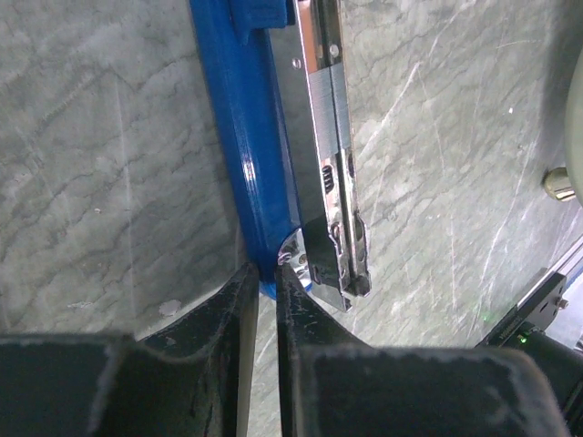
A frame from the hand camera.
The surface at <319, 330> and the surface at <245, 157>: which is further from the camera?
the surface at <245, 157>

How far from the camera would you say the surface at <306, 225> is?
13.7 centimetres

What's the range from the camera to the surface at <475, 222>?
26.4 centimetres

Checking: how far is the surface at <269, 274> from my camera right now?
14.8 centimetres

how far between the surface at <319, 330> and the surface at <306, 225>
5.9 centimetres

Depth of the surface at <306, 254> from the viewer?
14.4 centimetres

What's the camera depth reading for the surface at <213, 267>?
14.5 centimetres

